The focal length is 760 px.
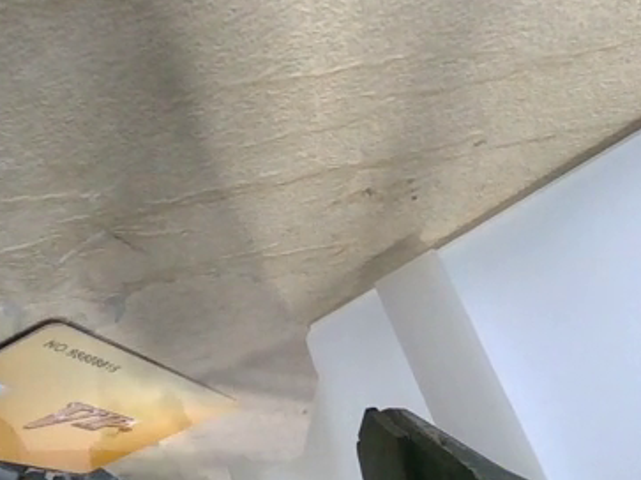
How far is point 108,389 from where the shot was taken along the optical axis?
0.558 feet

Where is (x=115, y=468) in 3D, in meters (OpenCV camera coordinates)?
(-0.063, 0.070, 0.224)

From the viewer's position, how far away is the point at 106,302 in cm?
13.8

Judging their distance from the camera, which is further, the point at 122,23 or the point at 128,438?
the point at 128,438

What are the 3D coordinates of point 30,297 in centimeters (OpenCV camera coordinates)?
(-5.1, 1.0, 12.7)

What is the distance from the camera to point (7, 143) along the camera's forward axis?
0.310 feet

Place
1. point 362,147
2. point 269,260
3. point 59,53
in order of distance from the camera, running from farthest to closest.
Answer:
1. point 269,260
2. point 362,147
3. point 59,53

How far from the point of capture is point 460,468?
0.351 ft

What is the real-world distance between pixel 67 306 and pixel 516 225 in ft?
0.30

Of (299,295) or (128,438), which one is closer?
(299,295)

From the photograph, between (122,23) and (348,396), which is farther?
(348,396)

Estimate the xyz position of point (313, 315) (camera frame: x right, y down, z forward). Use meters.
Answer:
(-0.002, 0.017, 0.176)

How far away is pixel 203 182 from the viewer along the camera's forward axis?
0.12m

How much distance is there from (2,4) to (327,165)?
6.1 cm

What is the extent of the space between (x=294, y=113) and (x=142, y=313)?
0.184 feet

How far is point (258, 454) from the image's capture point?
262 mm

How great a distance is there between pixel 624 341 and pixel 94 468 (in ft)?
0.48

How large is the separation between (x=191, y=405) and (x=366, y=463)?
67mm

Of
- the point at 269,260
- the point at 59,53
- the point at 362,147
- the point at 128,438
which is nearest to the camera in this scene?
the point at 59,53

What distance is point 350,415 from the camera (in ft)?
0.52

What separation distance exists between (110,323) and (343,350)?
5.2 centimetres

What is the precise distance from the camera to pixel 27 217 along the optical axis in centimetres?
10.9

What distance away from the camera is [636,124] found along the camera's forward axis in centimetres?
15.4
